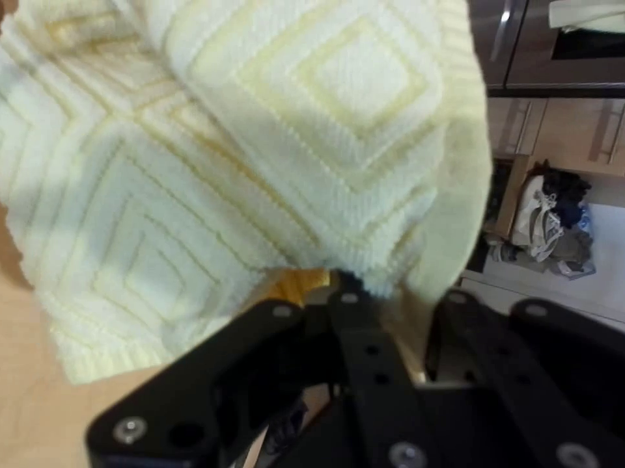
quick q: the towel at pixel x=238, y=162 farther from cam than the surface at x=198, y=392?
Yes.
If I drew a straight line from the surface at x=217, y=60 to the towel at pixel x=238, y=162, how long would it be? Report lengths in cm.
Roughly 2.7 cm.
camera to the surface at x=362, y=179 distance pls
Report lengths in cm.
Roughly 12.6 cm.
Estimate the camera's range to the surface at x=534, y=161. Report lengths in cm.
Roughly 181.0 cm.
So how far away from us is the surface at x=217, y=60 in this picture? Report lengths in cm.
Roughly 12.1 cm.
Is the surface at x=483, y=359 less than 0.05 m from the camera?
No.
